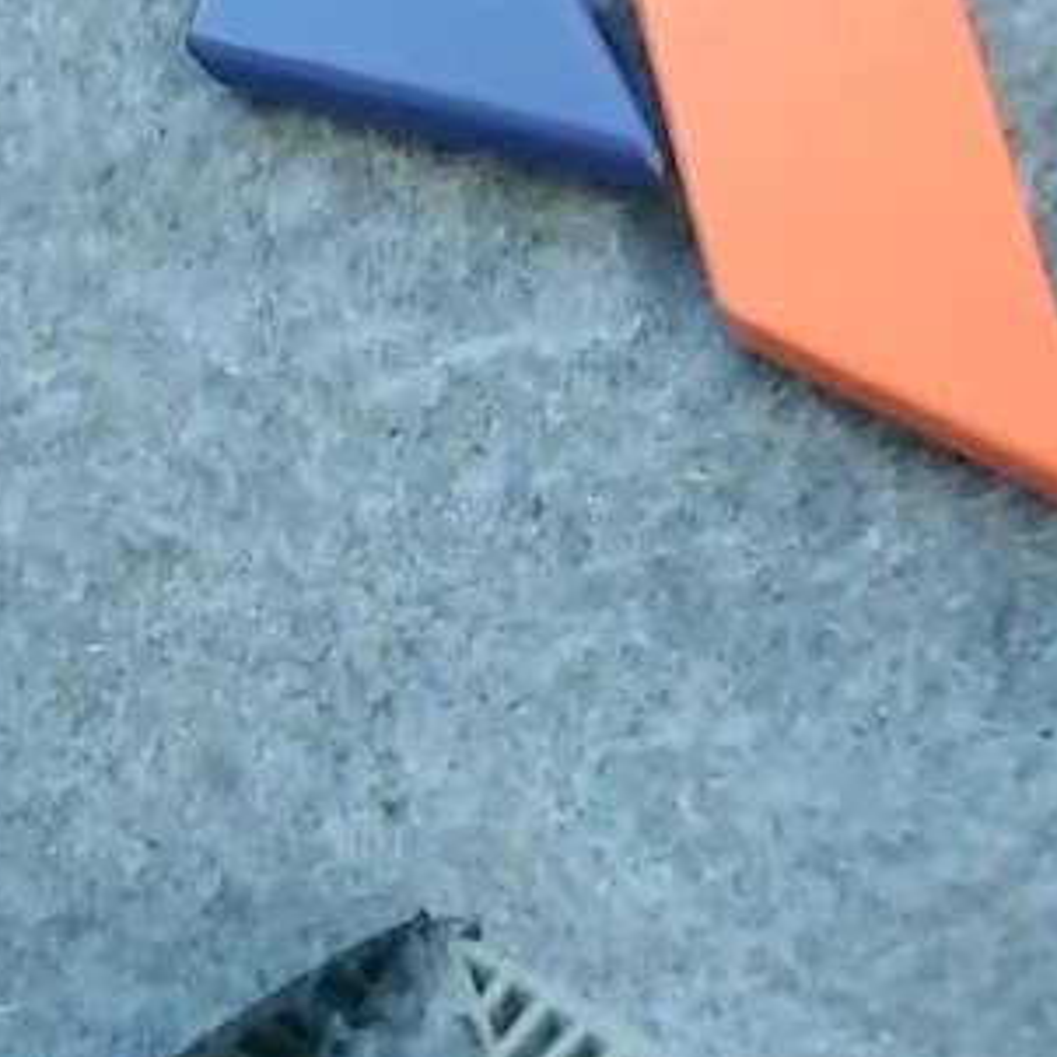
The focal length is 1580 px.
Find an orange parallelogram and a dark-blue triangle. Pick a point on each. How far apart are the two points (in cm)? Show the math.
Orange parallelogram: pixel (834, 124), depth: about 12.8 cm
Dark-blue triangle: pixel (400, 1), depth: about 13.9 cm
Difference in the image plane: about 3.9 cm
Depth difference = 13.9 - 12.8 = 1.1 cm
Straight-line distance = sqrt(difference in the image plane^2 + depth difference^2) = sqrt(3.9^2 + 1.1^2) = 4.1 cm
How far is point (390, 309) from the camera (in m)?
0.147
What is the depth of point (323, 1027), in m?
0.114
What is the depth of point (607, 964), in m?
0.137
